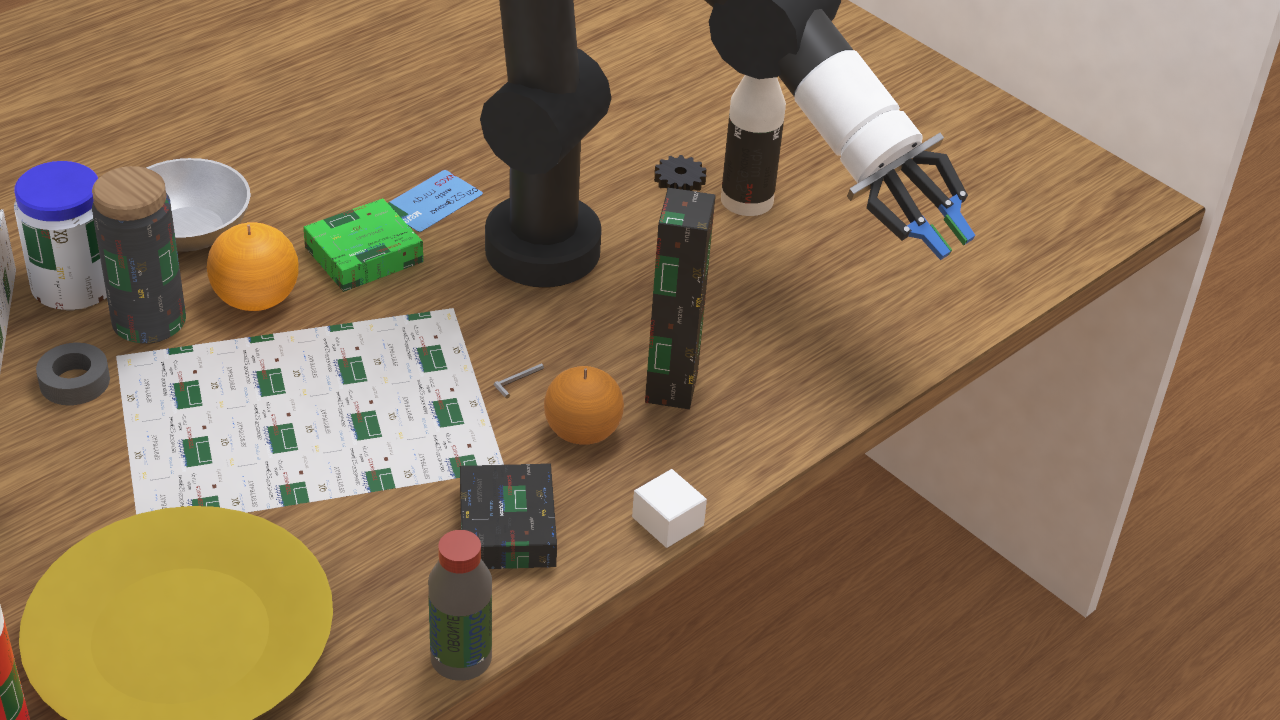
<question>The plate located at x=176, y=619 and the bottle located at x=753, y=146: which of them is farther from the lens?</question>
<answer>The bottle.</answer>
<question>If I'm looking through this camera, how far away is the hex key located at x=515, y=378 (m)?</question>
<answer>Approx. 1.68 m.</answer>
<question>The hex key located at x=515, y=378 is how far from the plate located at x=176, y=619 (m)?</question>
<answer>Approx. 0.37 m.</answer>
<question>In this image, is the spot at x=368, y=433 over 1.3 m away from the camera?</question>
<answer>Yes.</answer>
